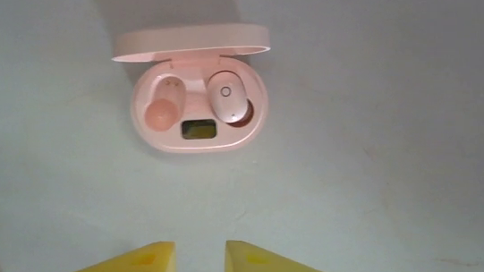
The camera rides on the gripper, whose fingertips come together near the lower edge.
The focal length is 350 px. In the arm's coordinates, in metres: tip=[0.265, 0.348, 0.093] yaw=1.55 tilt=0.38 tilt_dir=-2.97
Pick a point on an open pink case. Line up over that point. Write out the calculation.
Open pink case: at (198, 129)
Going straight down, the gripper lands at: (212, 186)
Gap right in the image ≈ -0.006 m
Gap up in the image ≈ 0.030 m
Image right, in the arm's axes = (cos(yaw), sin(yaw)) = (cos(1.55), sin(1.55)) = (0.021, 1.000)
Image up, in the arm's axes = (-sin(yaw), cos(yaw)) = (-1.000, 0.021)
Move = gap right × image right + gap up × image up = -0.006 × (0.021, 1.000) + 0.030 × (-1.000, 0.021) = (-0.030, -0.005) m
New position = tip + move = (0.265, 0.348) + (-0.030, -0.005) = (0.235, 0.343) m
Length of the move = √((-0.030)² + (-0.005)²) = 0.030 m
Lined up before the move (within 0.02 m)? 0.030 ≥ 0.02, so no
